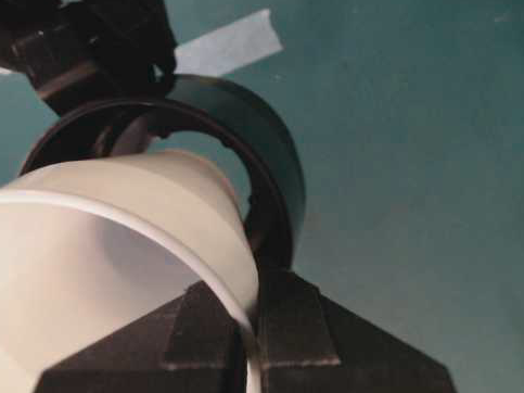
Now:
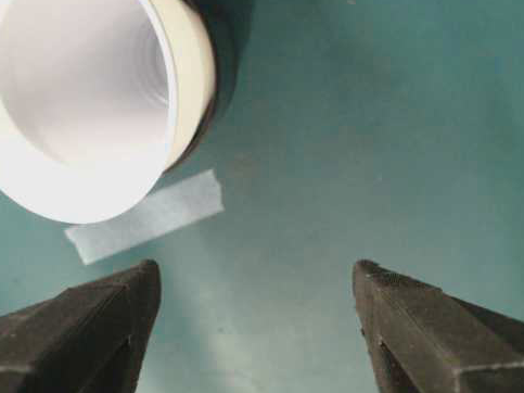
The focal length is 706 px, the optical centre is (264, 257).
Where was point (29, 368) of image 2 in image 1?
on the gripper
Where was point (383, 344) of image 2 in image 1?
on the gripper
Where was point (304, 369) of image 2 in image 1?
out of view
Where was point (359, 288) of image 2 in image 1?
moved
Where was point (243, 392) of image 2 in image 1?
out of view
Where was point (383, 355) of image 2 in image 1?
on the gripper
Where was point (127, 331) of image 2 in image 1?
on the gripper
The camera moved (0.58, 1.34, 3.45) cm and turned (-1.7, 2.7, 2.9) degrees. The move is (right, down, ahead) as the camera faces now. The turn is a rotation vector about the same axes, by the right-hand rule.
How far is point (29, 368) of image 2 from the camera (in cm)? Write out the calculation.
Same point in image 1: it moves with the camera, so can't triangulate
Estimated depth ≈ 9.1 cm
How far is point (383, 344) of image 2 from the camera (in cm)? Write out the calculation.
Same point in image 1: it moves with the camera, so can't triangulate
Estimated depth ≈ 13.2 cm
